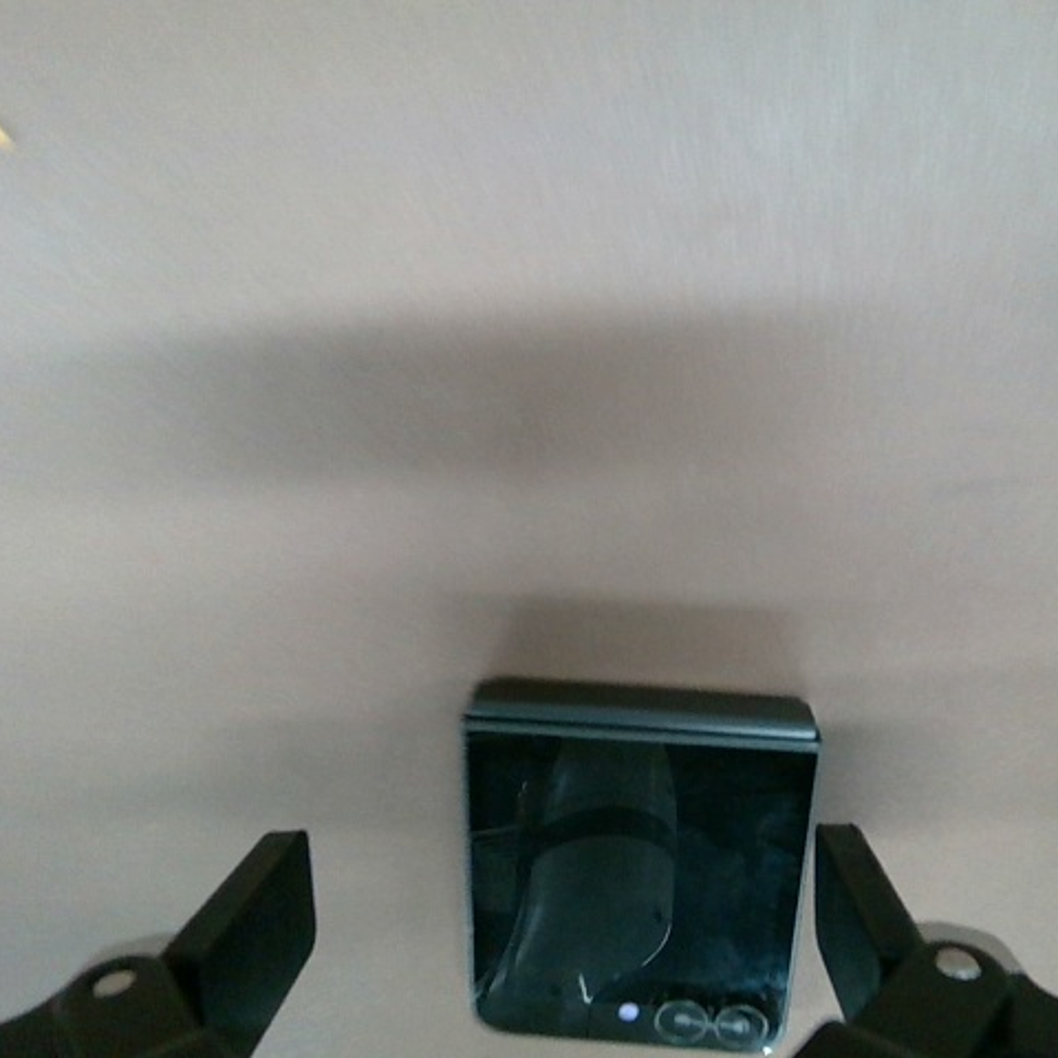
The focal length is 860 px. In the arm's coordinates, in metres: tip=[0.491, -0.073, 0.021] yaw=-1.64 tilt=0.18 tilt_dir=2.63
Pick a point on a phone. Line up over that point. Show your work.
Phone: pixel (638, 884)
Going straight down, the gripper lands at: (571, 805)
Gap right in the picture ≈ 0.013 m
Gap up in the picture ≈ -0.018 m
Picture right, in the arm's axes = (cos(yaw), sin(yaw)) = (cos(-1.64), sin(-1.64)) = (-0.069, -0.998)
Picture up, in the arm's axes = (-sin(yaw), cos(yaw)) = (0.998, -0.069)
Move = gap right * picture right + gap up * picture up = 0.013 * (-0.069, -0.998) + (-0.018) * (0.998, -0.069) = (-0.019, -0.012) m
Target = tip + move = (0.491, -0.073) + (-0.019, -0.012) = (0.472, -0.085) m
Distance to move = sqrt((-0.019)^2 + (-0.012)^2) = 0.022 m
Lined up already (within 0.02 m)? 0.022 >= 0.02, so no
